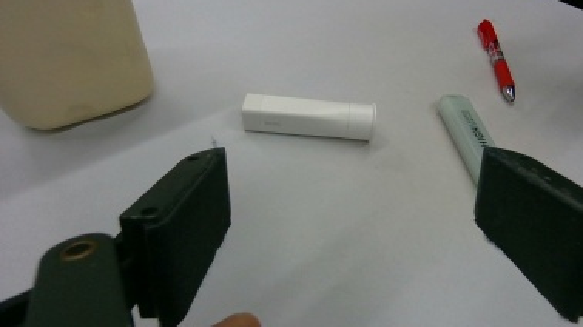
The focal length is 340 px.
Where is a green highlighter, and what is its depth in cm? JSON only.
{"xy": [468, 134], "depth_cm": 23.6}
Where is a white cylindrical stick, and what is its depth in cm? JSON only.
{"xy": [309, 116], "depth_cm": 22.0}
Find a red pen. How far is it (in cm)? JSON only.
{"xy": [495, 60], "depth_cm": 32.4}
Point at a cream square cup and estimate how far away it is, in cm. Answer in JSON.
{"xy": [65, 37], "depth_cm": 17.8}
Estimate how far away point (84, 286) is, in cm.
5.2
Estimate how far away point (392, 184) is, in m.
0.215
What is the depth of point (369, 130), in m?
0.224
